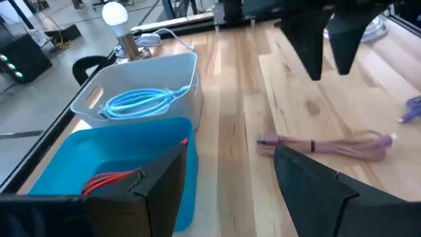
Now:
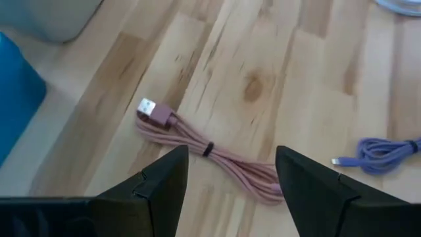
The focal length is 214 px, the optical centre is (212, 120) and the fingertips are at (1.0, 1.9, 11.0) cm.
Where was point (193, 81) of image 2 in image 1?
[275, 119]
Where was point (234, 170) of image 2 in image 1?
[340, 147]
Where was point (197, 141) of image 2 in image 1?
[302, 143]
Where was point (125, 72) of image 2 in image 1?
[234, 131]
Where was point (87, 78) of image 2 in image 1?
[215, 142]
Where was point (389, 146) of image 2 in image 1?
out of view
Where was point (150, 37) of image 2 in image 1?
[237, 111]
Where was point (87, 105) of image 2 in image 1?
[223, 154]
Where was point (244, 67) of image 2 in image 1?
[299, 102]
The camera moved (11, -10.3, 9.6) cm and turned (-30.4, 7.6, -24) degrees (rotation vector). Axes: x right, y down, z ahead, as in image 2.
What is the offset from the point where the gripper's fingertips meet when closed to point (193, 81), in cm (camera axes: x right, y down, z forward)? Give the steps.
Same point in image 1: (275, 119)
Lens distortion: small
With the camera's turn undone = (275, 119) rotated by (30.4, -7.6, 24) degrees = (271, 23)
Shift in x = 271 - 193 = 78 px
Pixels from centre = 271 - 212 = 59 px
Depth = (focal length * move right - pixels from centre * move ahead) / shift = (214 * 11 - 59 * 9.6) / 78 = (2354 - 566.4) / 78 = 1787.6 / 78 = 22.9 cm
Right of the camera = (x - centre x) * depth / focal length = (193 - 212) * 22.9 / 214 = -2.0 cm
Down from the camera = (y - centre y) * depth / focal length = (81 - 120) * 22.9 / 214 = -4.2 cm
Offset = (right, down, depth) - fingertips = (-2.0, -4.2, 22.9) - (1.0, 1.9, 11.0) = (-3.0, -6.1, 11.9) cm
Between the fingers? no
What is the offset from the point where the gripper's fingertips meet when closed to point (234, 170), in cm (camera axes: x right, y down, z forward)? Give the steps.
Same point in image 1: (340, 147)
Lens distortion: small
With the camera's turn undone = (340, 147) rotated by (30.4, -7.6, 24) degrees = (308, 78)
Shift in y = 78 - 170 = -92 px
Pixels from centre = 78 - 120 = -42 px
Depth = (focal length * move down - pixels from centre * move ahead) / shift = (214 * (-10.3) - (-42) * 9.6) / (-92) = (-2204.2 - (-403.2)) / (-92) = -1801 / (-92) = 19.6 cm
Right of the camera = (x - centre x) * depth / focal length = (234 - 212) * 19.6 / 214 = 2.0 cm
Down from the camera = (y - centre y) * depth / focal length = (170 - 120) * 19.6 / 214 = 4.6 cm
Offset = (right, down, depth) - fingertips = (2.0, 4.6, 19.6) - (1.0, 1.9, 11.0) = (1.0, 2.7, 8.6) cm
Between the fingers? no
